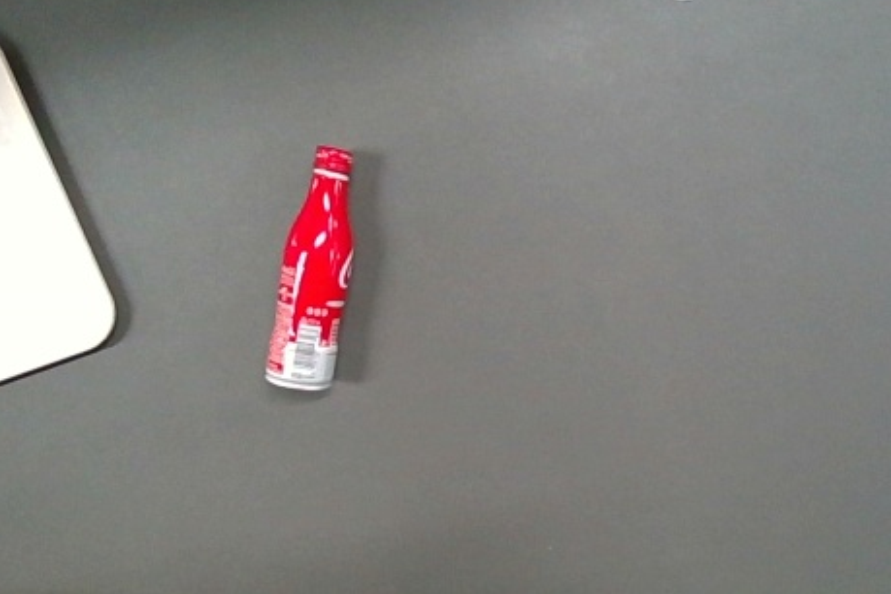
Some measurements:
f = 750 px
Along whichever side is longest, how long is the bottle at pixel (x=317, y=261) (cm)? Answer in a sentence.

The true length of the bottle at pixel (x=317, y=261), not its pixel size, is 19.3 cm.

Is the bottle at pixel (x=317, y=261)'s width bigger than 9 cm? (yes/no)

No.

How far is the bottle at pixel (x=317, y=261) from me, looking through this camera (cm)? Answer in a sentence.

The picture puts the bottle at pixel (x=317, y=261) at a depth of 58.2 cm.

